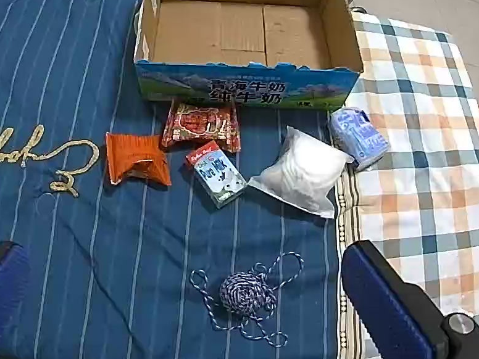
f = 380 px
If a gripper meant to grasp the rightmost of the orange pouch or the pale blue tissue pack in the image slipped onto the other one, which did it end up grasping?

the orange pouch

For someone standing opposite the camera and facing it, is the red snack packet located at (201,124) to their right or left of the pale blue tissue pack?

right

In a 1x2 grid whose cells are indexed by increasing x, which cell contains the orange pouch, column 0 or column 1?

column 0

